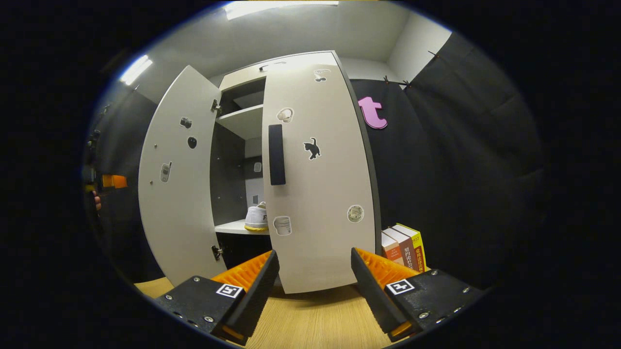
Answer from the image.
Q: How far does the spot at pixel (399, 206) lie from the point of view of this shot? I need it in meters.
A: approximately 0.773 m
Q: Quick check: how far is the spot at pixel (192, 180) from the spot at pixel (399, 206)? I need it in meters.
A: approximately 0.971 m
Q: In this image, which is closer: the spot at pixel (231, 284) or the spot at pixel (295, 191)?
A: the spot at pixel (231, 284)
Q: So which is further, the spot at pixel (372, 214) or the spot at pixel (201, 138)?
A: the spot at pixel (201, 138)
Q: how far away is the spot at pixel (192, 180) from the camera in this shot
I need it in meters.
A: approximately 0.377 m
